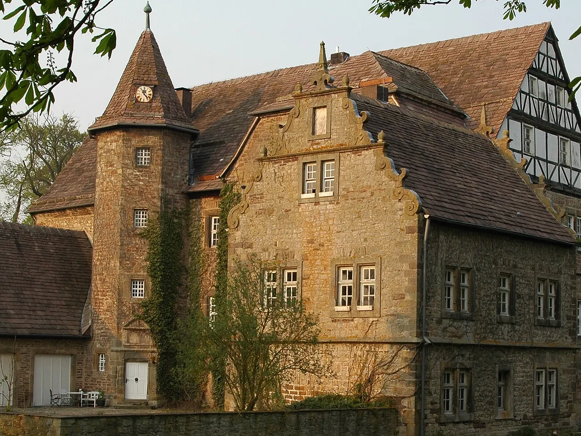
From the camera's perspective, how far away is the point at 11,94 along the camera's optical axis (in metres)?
8.10

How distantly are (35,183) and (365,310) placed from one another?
98.0 ft

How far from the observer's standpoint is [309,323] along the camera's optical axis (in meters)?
21.9

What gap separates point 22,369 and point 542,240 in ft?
49.7

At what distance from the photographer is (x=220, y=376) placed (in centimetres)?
2100

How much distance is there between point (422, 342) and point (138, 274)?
1212 centimetres

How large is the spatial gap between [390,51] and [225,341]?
22887 millimetres

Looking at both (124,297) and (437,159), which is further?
(124,297)

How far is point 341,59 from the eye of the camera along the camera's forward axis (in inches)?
1493

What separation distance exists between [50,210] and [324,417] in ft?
63.7

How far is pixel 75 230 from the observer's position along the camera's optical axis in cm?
3492

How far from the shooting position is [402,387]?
72.7 ft

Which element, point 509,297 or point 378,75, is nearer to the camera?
point 509,297

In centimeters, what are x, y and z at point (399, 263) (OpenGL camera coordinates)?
(243, -101, -2274)

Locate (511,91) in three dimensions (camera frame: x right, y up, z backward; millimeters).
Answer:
(7161, 4113, -33146)

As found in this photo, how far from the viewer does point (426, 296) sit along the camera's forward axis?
2256 centimetres

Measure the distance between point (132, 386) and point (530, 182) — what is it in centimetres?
1322

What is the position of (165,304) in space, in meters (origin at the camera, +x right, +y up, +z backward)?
(-3.81, -2.63, -31.61)

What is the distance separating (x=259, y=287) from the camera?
22.0 metres

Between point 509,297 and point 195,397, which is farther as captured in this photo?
point 195,397

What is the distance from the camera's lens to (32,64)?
816 cm
